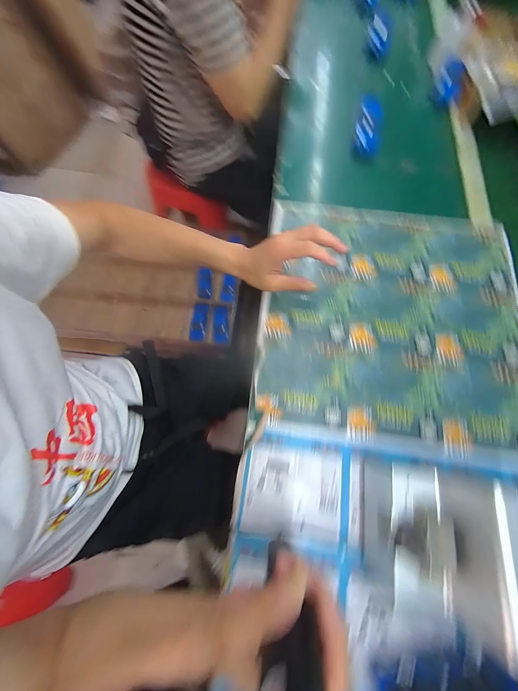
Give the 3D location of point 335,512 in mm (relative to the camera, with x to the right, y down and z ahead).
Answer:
(106, 231, 343)

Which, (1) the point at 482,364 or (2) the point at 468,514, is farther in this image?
(1) the point at 482,364

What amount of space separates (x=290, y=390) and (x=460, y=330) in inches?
12.19

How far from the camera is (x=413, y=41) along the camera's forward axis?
698 mm

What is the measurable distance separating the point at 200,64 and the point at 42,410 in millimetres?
706

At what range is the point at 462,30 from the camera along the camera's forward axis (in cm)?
58.8

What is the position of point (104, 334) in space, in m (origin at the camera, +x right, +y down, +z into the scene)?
(-0.492, -0.035, 0.793)

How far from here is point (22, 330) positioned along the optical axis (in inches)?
10.57

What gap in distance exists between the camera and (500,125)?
0.549 meters

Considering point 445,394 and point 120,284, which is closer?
point 445,394

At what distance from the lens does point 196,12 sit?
1.487 feet

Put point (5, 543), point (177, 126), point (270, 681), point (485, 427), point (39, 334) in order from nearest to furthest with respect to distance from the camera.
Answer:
point (270, 681)
point (5, 543)
point (39, 334)
point (485, 427)
point (177, 126)

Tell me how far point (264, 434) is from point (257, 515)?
0.343 ft

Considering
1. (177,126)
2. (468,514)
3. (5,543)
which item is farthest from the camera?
(177,126)

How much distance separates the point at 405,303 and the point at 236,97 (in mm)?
592

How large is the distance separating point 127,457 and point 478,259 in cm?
74.8

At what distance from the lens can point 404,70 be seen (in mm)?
677

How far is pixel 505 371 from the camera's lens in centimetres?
40.5

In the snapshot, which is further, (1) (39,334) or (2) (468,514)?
(1) (39,334)

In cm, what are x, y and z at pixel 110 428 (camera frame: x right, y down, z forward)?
(-24.3, 13.5, 40.5)

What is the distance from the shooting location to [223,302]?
0.856 meters

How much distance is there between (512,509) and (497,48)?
99.4cm

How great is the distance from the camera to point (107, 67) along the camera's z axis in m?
0.865
